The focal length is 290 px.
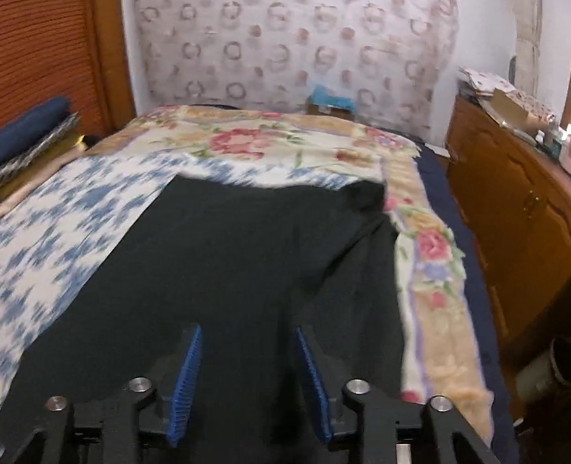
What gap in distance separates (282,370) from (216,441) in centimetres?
5.9

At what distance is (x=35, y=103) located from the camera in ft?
2.31

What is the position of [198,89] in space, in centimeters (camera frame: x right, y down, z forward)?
(-63.2, -111.9, 195.1)

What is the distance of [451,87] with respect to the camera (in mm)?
1634

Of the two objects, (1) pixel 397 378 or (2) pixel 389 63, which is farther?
(2) pixel 389 63

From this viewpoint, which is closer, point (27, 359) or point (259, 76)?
point (27, 359)

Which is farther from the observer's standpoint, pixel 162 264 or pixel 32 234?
pixel 32 234

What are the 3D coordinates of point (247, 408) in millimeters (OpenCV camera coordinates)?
(-20, 101, 141)

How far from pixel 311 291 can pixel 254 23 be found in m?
2.04

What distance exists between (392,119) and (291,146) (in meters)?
1.16

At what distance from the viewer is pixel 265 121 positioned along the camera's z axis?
1.28 metres

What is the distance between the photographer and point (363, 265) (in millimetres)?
232

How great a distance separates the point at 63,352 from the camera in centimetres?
14.6

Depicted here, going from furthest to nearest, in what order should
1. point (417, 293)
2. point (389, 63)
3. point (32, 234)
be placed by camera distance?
point (389, 63), point (417, 293), point (32, 234)

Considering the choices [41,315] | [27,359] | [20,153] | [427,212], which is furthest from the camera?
[427,212]

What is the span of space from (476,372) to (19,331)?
2.353 feet

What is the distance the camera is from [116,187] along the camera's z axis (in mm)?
347

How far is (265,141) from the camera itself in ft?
3.66

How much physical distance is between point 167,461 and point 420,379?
46.0 cm

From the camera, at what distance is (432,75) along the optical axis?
159.3cm

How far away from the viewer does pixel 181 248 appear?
0.24 meters

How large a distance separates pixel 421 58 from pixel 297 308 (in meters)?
2.05

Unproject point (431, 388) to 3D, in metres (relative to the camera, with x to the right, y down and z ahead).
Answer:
(0.270, 0.264, 0.404)
